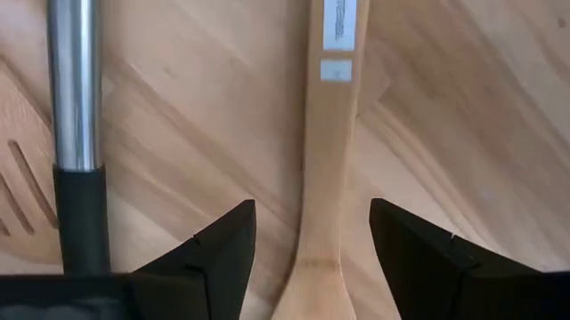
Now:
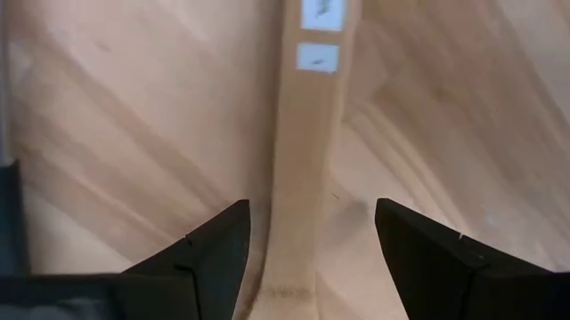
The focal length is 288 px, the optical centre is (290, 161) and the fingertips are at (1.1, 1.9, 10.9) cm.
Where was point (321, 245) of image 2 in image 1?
[344, 224]
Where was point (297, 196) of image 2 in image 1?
[325, 182]
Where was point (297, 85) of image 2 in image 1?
[321, 94]
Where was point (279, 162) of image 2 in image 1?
[309, 155]
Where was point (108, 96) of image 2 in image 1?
[171, 110]
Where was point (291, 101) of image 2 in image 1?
[316, 106]
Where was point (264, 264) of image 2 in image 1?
[297, 242]
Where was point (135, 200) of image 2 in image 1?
[193, 194]
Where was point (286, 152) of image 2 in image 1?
[314, 147]
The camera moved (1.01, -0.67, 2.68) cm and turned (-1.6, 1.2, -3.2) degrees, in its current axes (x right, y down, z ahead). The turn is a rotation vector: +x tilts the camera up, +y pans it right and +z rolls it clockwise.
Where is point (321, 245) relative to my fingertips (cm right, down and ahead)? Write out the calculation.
Match in image 1: (344, 224)
Lens distortion: small
With the camera's turn undone = (344, 224) rotated by (1.6, -1.2, 3.2) degrees = (334, 218)
Disparity in y = 218 - 245 = -27 px
Pixels from centre = 218 - 161 = 57 px
Depth = (focal length * move down - pixels from centre * move ahead) / disparity = (288 * (-0.67) - 57 * 2.68) / (-27) = (-192.96 - 152.76) / (-27) = -345.72 / (-27) = 12.8 cm
Right of the camera = (x - centre x) * depth / focal length = (321 - 290) * 12.8 / 288 = 1.4 cm
Down from the camera = (y - centre y) * depth / focal length = (245 - 161) * 12.8 / 288 = 3.7 cm
Offset = (right, down, depth) - fingertips = (1.4, 3.7, 12.8) - (1.1, 1.9, 10.9) = (0.3, 1.8, 1.9) cm
Would closing now pinch that exact spot? no
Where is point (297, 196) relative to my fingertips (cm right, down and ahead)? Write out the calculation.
Match in image 1: (325, 182)
Lens distortion: small
With the camera's turn undone = (325, 182) rotated by (1.6, -1.2, 3.2) degrees = (318, 176)
Disparity in x = 318 - 297 = 21 px
Pixels from centre = 318 - 290 = 28 px
Depth = (focal length * move right - pixels from centre * move ahead) / disparity = (288 * 1.01 - 28 * 2.68) / 21 = (290.88 - 75.04) / 21 = 215.84 / 21 = 10.3 cm
Right of the camera = (x - centre x) * depth / focal length = (297 - 290) * 10.3 / 288 = 0.3 cm
Down from the camera = (y - centre y) * depth / focal length = (196 - 161) * 10.3 / 288 = 1.3 cm
Offset = (right, down, depth) - fingertips = (0.3, 1.3, 10.3) - (1.1, 1.9, 10.9) = (-0.8, -0.6, -0.6) cm
Would closing now pinch that exact spot? yes
